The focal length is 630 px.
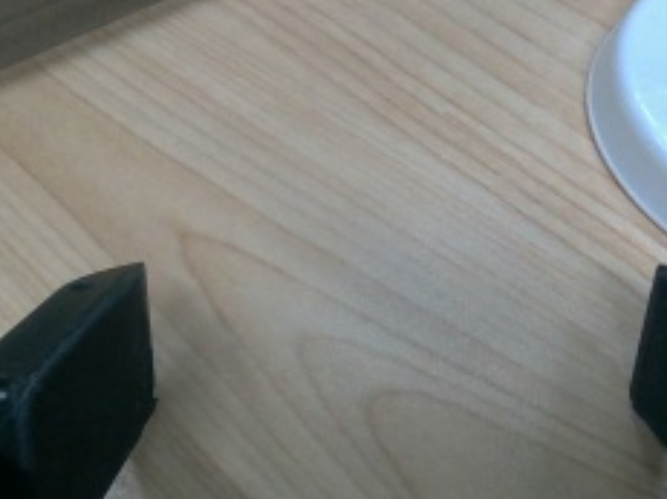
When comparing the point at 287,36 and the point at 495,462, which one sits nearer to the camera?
the point at 495,462

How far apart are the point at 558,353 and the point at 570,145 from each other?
4.5cm

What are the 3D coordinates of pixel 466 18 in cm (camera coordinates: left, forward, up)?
(-3.0, 14.6, 5.3)

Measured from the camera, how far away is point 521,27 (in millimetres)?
144

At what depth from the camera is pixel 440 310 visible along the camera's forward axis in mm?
109

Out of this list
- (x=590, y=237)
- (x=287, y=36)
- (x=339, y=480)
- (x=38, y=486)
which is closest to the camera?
(x=38, y=486)

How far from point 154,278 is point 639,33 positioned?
0.106 metres

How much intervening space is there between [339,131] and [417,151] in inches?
0.65

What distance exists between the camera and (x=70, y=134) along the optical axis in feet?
0.429

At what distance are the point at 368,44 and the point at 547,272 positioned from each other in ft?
0.216

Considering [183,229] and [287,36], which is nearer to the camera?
[183,229]

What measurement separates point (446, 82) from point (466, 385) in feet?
0.221

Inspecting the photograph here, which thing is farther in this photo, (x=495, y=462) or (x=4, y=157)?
(x=4, y=157)

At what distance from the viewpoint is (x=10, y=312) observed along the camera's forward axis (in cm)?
11.1

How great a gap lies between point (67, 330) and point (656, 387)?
7.7 cm

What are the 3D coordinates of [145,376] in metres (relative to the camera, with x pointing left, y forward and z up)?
(0.027, 0.089, -0.018)

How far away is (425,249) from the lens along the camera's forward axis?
115mm

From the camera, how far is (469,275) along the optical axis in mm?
112

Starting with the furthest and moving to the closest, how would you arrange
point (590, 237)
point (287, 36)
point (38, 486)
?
1. point (287, 36)
2. point (590, 237)
3. point (38, 486)

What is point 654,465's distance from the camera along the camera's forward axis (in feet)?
0.311

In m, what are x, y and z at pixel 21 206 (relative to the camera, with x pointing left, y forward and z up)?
(0.061, 0.122, 0.008)

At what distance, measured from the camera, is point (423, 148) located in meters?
0.127

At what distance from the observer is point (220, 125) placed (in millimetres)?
131
